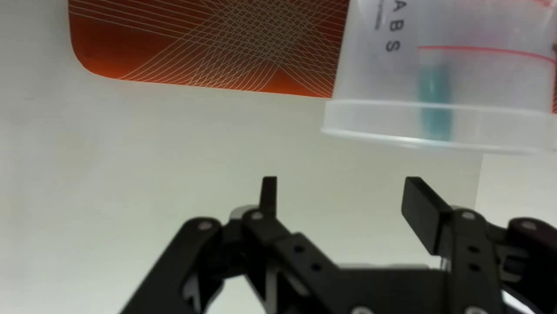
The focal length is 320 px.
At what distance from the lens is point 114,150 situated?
868 millimetres

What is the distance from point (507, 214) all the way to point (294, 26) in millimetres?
1026

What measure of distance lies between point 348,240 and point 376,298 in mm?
1112

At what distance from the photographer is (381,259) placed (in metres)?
1.203

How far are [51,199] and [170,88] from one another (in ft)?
1.426

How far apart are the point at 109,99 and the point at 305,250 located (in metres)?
0.887

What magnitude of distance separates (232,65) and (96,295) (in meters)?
0.780

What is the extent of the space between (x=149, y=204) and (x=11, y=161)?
1.134ft

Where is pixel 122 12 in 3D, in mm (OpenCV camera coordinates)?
(-346, -315, 695)

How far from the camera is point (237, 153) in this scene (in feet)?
3.147

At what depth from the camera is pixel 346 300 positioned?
7.3cm

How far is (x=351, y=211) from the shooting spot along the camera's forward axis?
43.90 inches

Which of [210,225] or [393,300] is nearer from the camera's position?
[393,300]

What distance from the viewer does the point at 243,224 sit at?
11.8 cm

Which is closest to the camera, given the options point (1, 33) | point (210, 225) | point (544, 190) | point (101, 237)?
point (210, 225)

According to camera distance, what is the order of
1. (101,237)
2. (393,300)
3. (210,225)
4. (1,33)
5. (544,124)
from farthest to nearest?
(101,237), (1,33), (544,124), (210,225), (393,300)

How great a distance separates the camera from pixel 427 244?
14.0 cm

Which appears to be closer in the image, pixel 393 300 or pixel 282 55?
pixel 393 300

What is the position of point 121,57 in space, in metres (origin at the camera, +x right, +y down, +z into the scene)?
(-0.365, -0.228, 0.729)

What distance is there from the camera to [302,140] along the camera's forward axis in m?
1.004

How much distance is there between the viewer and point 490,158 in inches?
47.38

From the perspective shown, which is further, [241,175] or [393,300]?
[241,175]

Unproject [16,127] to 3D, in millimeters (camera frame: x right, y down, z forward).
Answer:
(-658, -76, 795)
